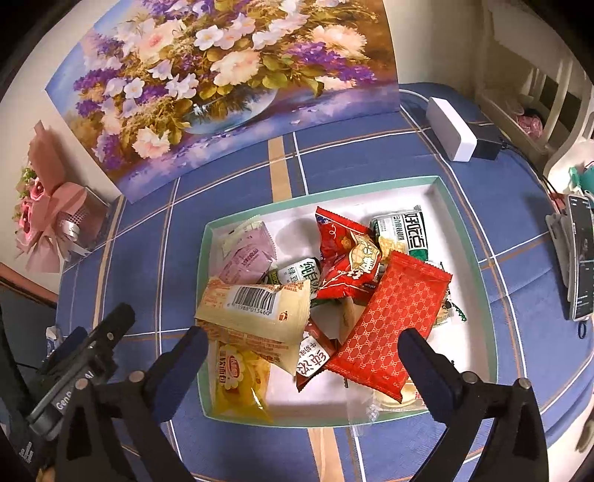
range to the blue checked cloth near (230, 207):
0.309 metres
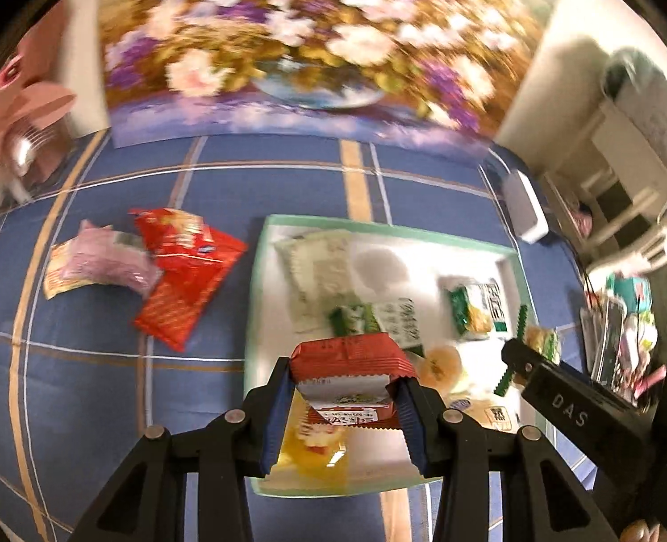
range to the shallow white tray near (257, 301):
0.217 metres
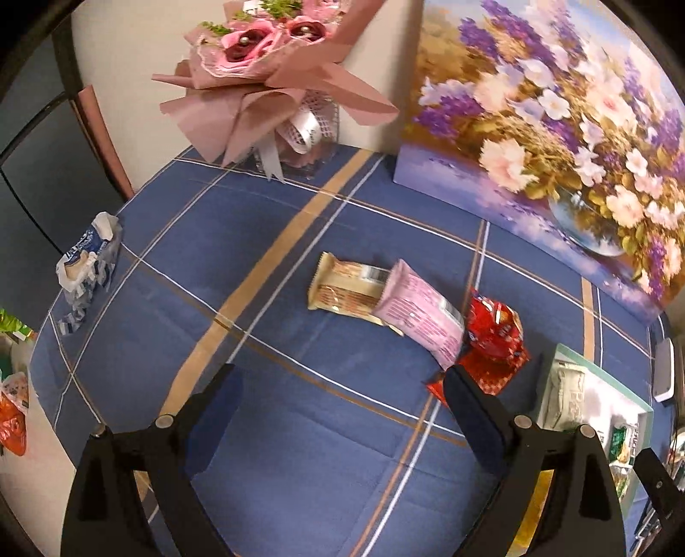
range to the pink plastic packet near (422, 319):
0.213 metres
